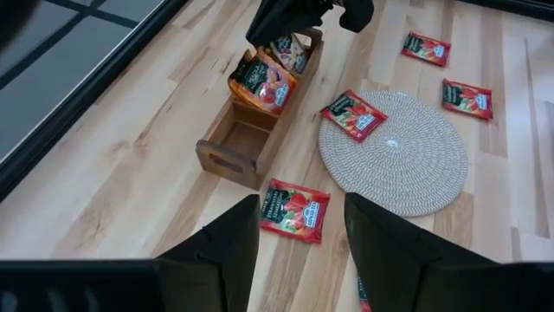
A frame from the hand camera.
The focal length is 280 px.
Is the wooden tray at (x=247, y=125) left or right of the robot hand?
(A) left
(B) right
A

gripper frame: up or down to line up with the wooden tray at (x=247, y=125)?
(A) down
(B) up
A

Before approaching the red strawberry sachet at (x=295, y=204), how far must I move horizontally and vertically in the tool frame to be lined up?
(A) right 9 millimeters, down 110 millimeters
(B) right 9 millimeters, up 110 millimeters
A

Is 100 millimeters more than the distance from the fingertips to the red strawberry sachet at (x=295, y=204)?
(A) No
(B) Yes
A

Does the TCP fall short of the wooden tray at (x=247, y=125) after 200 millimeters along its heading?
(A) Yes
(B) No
A

